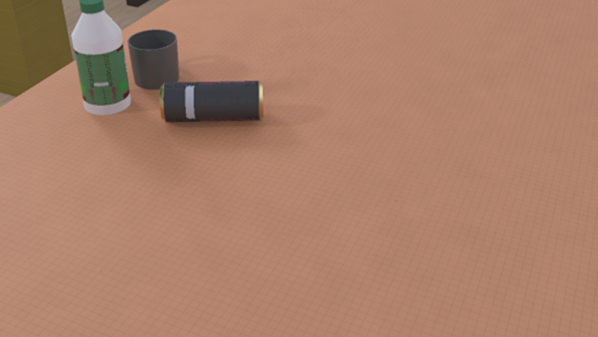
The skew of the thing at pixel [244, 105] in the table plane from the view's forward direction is 87 deg.
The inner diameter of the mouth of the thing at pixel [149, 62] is 6.7 centimeters.
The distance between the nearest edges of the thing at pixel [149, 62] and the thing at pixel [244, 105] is 6.0 centimeters.
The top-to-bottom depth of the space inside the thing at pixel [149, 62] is 5.7 centimeters.
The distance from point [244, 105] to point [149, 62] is 17.4 centimeters.
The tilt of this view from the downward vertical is 54 deg.
